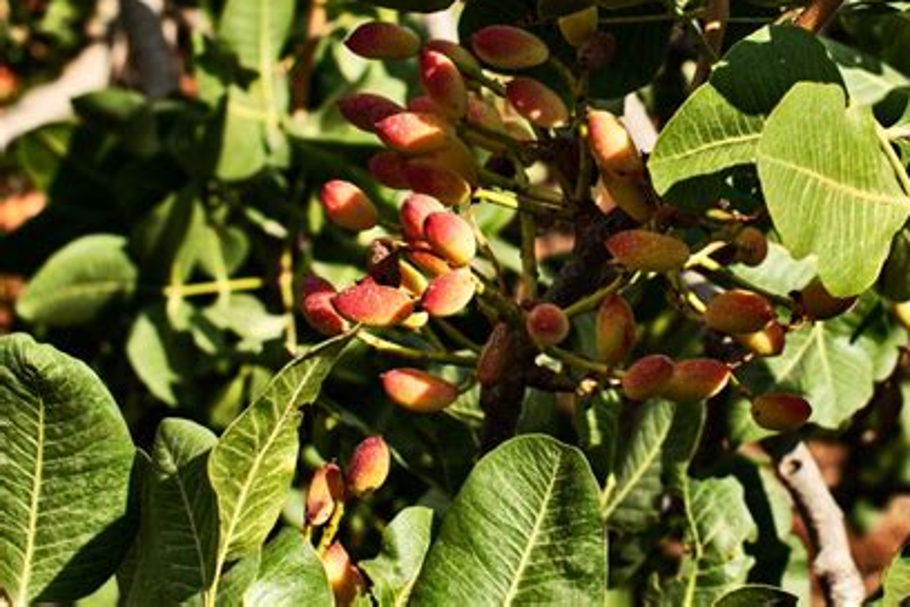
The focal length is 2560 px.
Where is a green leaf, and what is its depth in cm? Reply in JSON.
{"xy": [264, 456], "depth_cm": 65.2}
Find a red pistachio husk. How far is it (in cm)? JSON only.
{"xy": [647, 251], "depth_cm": 67.9}
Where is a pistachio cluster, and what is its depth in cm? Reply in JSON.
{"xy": [498, 166], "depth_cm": 76.1}
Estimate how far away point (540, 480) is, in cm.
65.4
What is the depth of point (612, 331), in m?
0.705
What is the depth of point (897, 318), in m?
0.906
